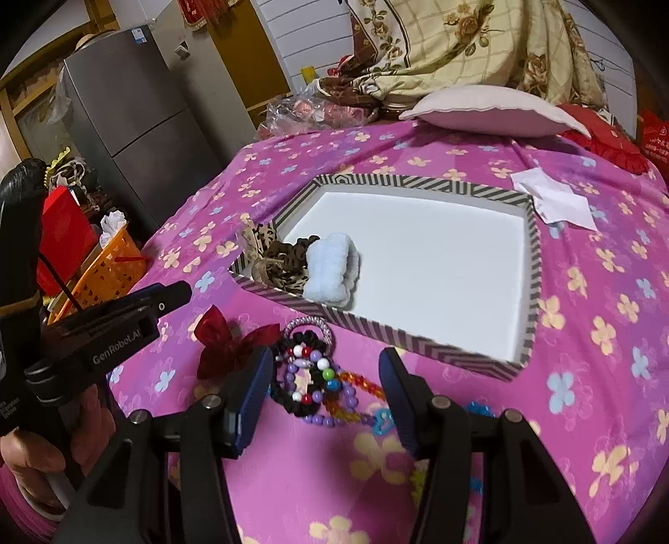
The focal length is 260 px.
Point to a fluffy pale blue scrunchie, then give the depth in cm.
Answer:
[330, 268], 24.3 cm

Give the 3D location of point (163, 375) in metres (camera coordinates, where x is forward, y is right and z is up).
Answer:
(0.277, -0.210, -0.117)

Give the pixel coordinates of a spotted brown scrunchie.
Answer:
(279, 260)

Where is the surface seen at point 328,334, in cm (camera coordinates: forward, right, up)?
(23.0, 0.5, -4.3)

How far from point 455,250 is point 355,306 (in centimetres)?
13.1

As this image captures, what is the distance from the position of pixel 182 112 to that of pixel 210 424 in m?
1.556

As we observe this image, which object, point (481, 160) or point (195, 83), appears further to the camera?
point (195, 83)

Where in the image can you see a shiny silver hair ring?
(309, 321)

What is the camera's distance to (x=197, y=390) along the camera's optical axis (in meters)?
0.247

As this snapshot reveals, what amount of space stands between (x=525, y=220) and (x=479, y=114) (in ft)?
0.902

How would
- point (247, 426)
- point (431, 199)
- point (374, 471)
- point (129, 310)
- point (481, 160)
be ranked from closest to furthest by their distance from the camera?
point (247, 426) → point (129, 310) → point (374, 471) → point (431, 199) → point (481, 160)

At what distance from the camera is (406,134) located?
48.6cm

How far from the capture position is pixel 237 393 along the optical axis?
8.2cm

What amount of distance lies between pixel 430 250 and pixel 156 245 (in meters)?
0.647

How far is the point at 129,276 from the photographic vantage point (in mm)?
459

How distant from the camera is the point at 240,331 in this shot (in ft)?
0.935

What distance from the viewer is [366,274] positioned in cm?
27.7

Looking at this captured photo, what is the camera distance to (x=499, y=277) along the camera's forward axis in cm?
21.7

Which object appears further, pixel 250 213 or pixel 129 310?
pixel 250 213

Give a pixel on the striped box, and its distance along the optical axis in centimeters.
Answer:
(535,268), 17.8 centimeters

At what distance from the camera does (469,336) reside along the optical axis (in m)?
0.194
